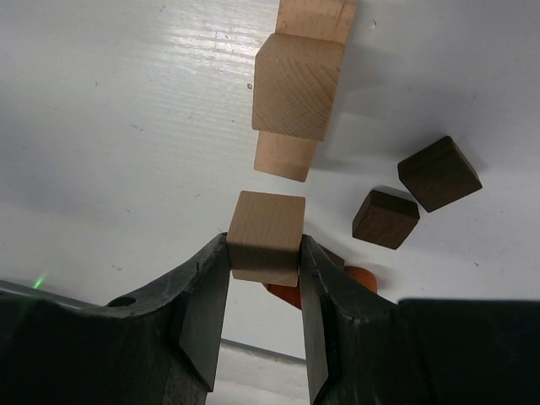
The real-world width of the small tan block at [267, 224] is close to 1.1 inches.
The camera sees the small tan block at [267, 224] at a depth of 5.4 inches.
